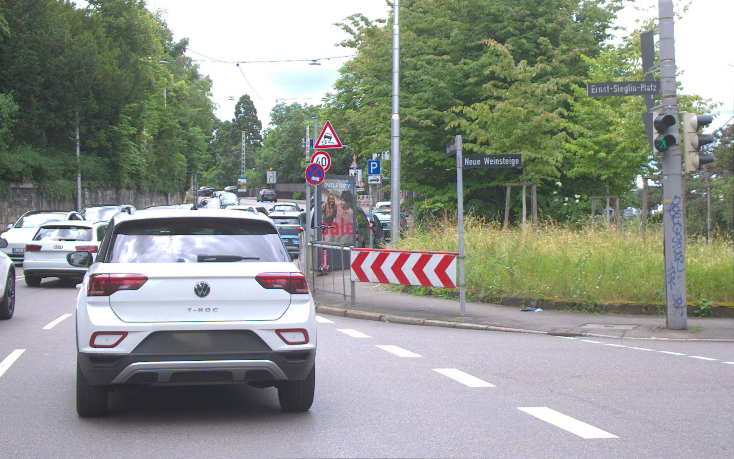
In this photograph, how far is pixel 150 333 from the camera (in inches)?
344

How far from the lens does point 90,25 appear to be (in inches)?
2534

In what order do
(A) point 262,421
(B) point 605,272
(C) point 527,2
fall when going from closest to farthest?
(A) point 262,421 < (B) point 605,272 < (C) point 527,2

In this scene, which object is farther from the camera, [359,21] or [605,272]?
[359,21]

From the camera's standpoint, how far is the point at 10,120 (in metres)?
50.1

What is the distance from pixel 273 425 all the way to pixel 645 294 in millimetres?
12663

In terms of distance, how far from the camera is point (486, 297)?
878 inches

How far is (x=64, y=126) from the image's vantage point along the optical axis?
201ft

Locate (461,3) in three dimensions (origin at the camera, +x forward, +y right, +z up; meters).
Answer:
(38.98, 2.90, 6.53)

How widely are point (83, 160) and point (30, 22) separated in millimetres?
7679

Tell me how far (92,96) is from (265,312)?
54575mm

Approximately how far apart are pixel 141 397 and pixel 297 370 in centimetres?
130

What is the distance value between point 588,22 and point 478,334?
840 inches

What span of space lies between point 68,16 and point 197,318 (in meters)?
55.4

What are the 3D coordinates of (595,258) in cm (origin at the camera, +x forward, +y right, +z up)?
(2190, 386, -56)

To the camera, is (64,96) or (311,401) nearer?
(311,401)

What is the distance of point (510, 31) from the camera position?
37.6m

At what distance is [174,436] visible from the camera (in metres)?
8.91

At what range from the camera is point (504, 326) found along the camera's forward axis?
1924 cm

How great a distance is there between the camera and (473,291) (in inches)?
890

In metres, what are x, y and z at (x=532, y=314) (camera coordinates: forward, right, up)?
(20.59, 2.64, -1.40)

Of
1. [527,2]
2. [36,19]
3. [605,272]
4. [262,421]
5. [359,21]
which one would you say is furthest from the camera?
[36,19]

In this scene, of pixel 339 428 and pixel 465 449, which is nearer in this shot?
pixel 465 449
